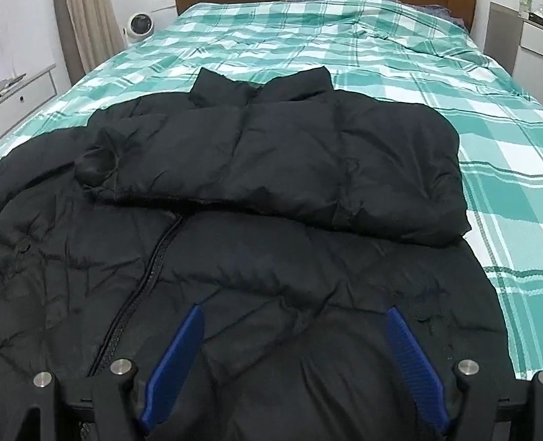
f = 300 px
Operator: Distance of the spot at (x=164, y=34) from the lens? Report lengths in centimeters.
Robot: I'd say 119.7 cm.
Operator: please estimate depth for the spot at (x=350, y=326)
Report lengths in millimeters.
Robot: The depth is 156 mm.
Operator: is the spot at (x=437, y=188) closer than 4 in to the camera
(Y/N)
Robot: N
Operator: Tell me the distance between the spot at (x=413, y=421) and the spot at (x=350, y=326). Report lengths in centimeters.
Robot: Straight line: 6.6 cm.
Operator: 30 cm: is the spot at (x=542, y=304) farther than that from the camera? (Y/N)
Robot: N
